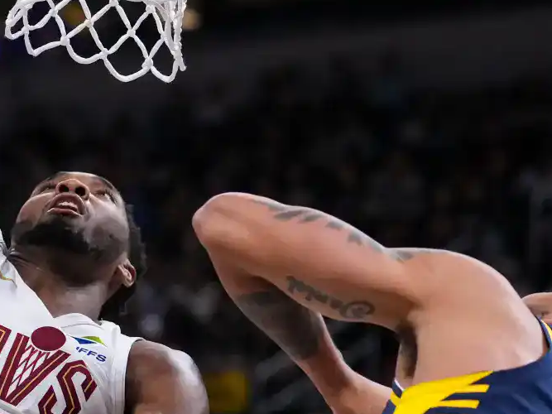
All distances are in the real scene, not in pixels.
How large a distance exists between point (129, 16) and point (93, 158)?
1316 millimetres

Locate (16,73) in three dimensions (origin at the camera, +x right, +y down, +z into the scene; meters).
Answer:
(-2.34, -1.21, 25.33)

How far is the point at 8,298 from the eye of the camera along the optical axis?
6197mm

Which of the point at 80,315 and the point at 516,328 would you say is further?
the point at 80,315

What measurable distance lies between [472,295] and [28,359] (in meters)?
1.53

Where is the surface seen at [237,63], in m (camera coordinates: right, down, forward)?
(-0.33, -1.23, 24.11)

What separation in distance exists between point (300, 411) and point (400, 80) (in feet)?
24.6

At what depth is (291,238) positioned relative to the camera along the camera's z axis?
4925mm

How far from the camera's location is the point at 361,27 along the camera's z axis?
2348cm

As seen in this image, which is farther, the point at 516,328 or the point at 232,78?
the point at 232,78

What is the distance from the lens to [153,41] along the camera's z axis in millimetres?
21169

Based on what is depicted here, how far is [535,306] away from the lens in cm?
541

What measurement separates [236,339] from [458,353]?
494 inches

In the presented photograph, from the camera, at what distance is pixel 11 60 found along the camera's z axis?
25379 millimetres

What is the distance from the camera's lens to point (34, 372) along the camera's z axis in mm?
5910

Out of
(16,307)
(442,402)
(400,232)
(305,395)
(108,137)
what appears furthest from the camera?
(108,137)

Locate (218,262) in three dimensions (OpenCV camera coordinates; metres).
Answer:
(-0.11, 0.10, 5.15)

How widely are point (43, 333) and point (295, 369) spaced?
9.80m

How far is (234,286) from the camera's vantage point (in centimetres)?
536

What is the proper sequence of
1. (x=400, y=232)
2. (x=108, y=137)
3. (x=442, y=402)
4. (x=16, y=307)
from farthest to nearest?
1. (x=108, y=137)
2. (x=400, y=232)
3. (x=16, y=307)
4. (x=442, y=402)

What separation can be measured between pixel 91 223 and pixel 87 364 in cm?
69

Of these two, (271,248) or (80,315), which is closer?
(271,248)

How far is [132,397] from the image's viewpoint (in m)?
5.87
